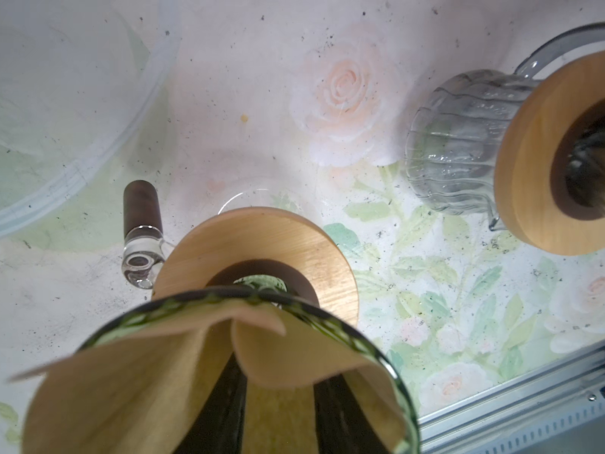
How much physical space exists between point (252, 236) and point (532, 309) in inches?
14.47

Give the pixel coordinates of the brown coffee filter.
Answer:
(132, 377)

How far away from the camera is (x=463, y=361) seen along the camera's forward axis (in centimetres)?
33.2

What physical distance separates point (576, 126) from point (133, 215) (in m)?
0.24

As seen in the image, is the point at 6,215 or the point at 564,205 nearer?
the point at 564,205

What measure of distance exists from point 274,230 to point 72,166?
0.20 m

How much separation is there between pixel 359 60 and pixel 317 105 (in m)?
0.05

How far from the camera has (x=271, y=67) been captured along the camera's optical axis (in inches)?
7.85

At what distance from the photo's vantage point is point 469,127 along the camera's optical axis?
0.18 meters

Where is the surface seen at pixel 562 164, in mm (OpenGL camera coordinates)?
(131, 30, -141)

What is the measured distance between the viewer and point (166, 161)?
20.6cm

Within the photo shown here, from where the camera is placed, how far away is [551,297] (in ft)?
1.06

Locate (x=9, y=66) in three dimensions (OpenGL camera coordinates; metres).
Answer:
(-0.219, 0.111, -0.167)

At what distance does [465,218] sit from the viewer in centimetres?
27.1

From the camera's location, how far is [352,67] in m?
0.21

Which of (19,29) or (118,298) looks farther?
(118,298)

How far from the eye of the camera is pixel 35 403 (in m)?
0.06

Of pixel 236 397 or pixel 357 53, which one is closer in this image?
pixel 236 397
